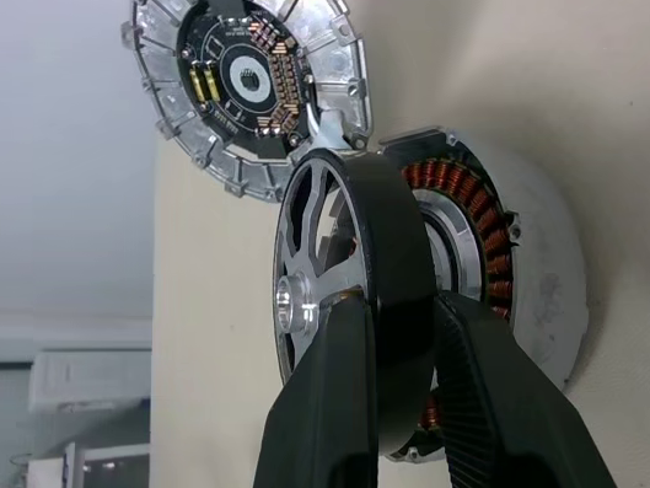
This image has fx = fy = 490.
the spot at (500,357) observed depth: 7.1 cm
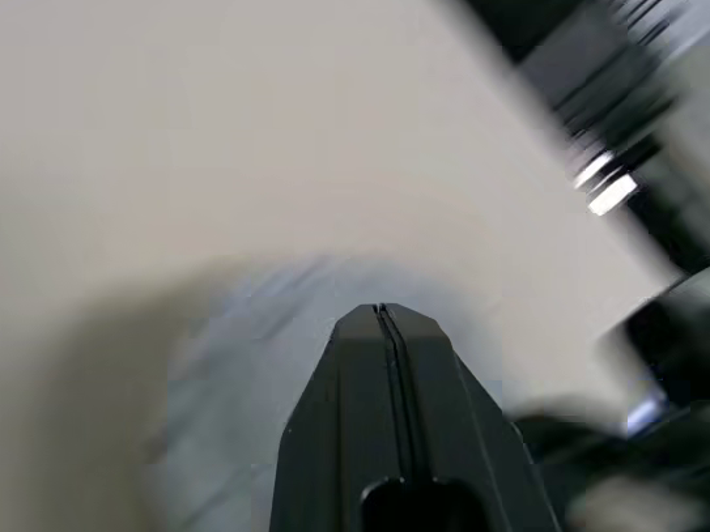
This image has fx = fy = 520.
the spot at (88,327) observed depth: 13.5 cm
